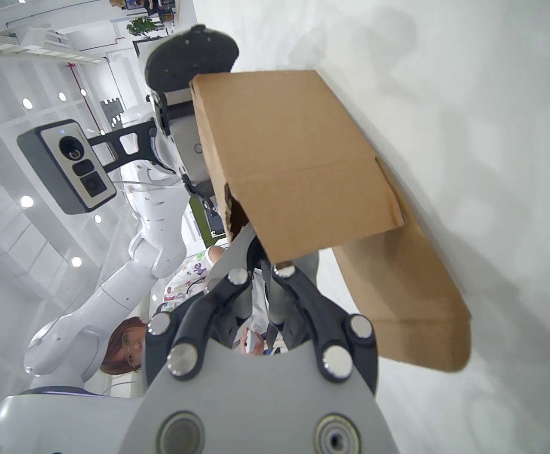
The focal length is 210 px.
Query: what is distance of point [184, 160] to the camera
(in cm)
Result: 18.1 cm.
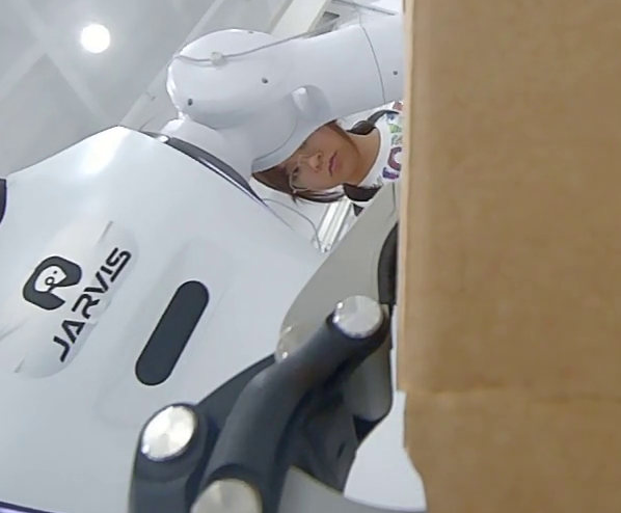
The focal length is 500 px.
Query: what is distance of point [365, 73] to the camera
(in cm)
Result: 48.5 cm.
